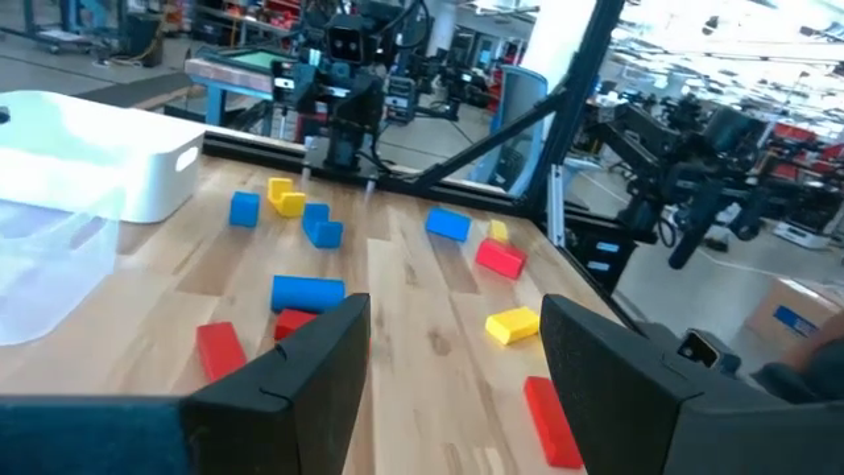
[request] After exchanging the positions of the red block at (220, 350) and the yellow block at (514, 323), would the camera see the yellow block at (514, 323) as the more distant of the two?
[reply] No
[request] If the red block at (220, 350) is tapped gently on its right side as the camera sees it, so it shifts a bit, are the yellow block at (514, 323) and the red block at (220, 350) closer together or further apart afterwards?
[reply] Further apart
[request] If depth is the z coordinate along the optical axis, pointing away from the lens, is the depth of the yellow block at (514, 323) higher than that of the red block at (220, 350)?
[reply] Yes
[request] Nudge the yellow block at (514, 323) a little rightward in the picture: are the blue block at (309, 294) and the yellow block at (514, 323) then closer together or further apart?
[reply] Further apart
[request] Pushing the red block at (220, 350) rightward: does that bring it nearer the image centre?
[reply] Yes
